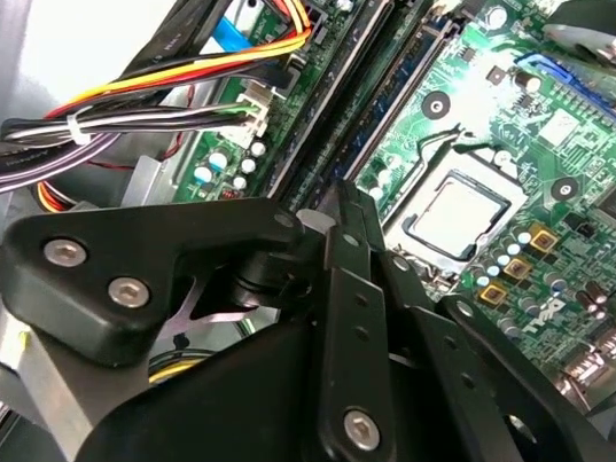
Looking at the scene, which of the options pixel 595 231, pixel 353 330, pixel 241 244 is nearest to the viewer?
pixel 353 330

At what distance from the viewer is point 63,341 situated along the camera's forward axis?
71 mm

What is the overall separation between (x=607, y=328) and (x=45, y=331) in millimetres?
272

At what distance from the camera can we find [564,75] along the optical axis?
0.171m

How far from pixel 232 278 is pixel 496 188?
141 mm

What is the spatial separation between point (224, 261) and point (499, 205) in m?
0.149

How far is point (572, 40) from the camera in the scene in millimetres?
142

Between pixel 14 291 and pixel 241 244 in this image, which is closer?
pixel 14 291

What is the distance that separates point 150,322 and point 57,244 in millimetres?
21

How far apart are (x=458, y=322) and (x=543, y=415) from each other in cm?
2.9

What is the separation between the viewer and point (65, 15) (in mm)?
194

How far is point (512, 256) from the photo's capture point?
22.2 centimetres

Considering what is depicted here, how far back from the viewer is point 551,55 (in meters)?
0.171

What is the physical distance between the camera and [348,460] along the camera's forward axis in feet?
0.191

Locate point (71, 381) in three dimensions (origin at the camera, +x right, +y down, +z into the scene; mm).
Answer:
(-35, 22, 67)

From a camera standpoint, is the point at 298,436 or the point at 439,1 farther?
the point at 439,1

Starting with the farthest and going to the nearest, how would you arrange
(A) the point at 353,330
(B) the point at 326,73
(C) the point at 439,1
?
(B) the point at 326,73 → (C) the point at 439,1 → (A) the point at 353,330

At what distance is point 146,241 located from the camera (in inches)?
3.39

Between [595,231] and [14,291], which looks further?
[595,231]

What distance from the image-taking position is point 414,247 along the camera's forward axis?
0.720 feet

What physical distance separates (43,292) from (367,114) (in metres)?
0.144

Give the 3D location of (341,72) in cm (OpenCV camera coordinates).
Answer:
(1.3, -6.1, 17.4)

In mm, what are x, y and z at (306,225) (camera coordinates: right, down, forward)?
(0, -2, 133)
